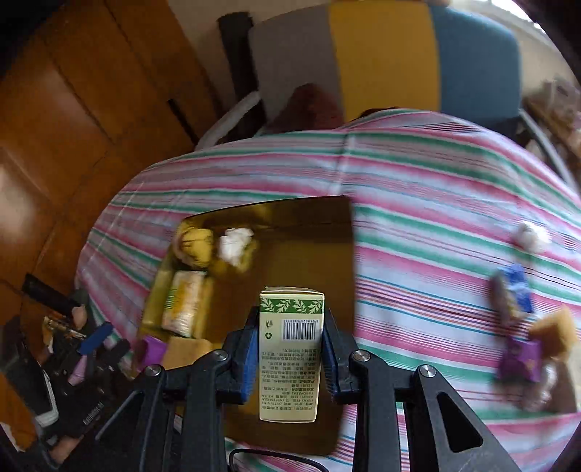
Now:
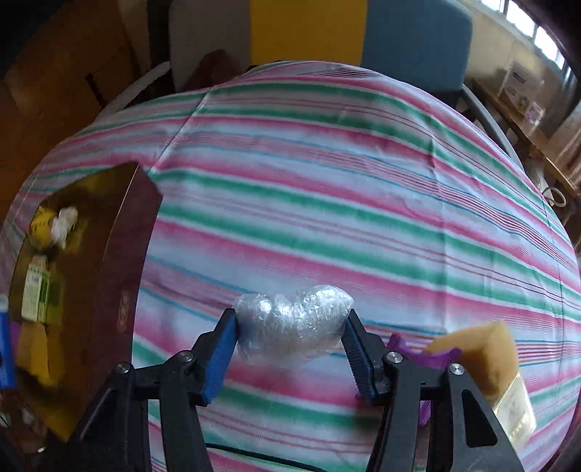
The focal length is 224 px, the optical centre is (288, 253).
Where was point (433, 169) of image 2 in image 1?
[520, 207]
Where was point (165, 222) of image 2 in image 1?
[368, 248]
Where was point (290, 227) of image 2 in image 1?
[455, 254]
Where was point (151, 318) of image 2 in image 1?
[374, 323]
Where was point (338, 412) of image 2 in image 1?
[489, 371]
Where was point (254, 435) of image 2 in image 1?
hidden
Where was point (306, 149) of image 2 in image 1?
[448, 195]
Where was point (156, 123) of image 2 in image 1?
[304, 157]
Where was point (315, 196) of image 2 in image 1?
[463, 233]
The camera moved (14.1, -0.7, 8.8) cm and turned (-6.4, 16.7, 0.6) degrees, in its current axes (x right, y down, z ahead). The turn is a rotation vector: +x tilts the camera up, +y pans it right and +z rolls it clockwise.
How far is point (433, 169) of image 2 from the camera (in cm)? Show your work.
In image 1: (520, 207)
Lens distortion: too large to triangulate
Estimated depth ≈ 22.6 cm
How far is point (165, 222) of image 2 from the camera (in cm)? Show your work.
In image 1: (368, 248)
Lens distortion: too large to triangulate
Estimated depth ≈ 19.7 cm
